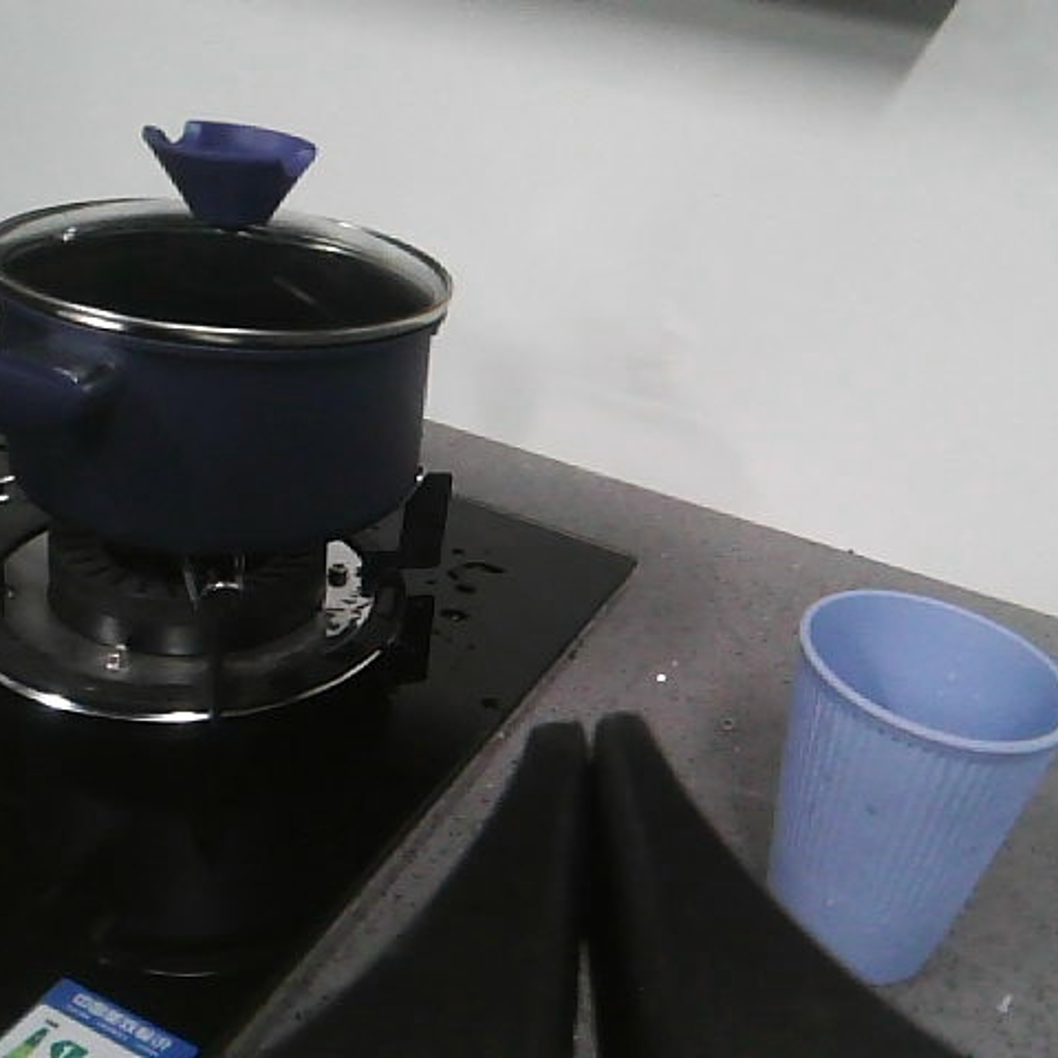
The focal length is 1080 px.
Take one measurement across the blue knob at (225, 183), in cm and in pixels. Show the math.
True span ≈ 3.9 cm
Endpoints: (220, 228), (232, 125)
Apparent span = √((232 − 220)² + (228 − 125)²) = 104 px
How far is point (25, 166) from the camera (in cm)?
74.4
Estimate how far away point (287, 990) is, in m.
0.310
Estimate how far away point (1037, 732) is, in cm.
31.7
